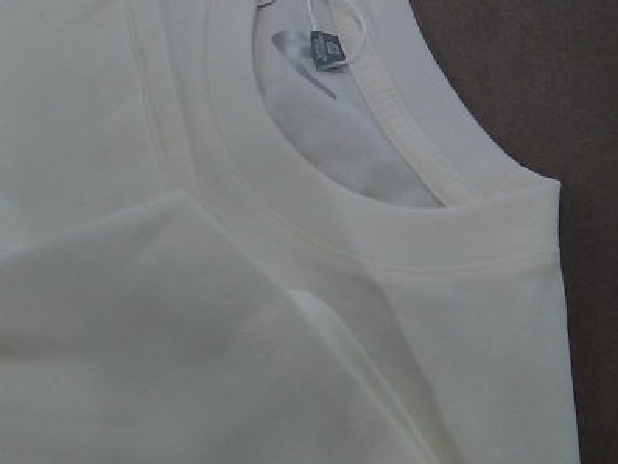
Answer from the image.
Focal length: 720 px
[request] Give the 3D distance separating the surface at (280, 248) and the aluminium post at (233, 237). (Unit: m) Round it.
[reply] no aluminium post in this image
[request] Locate the collar and estimate the distance from the camera (m).
[reply] (377, 209), 0.24m
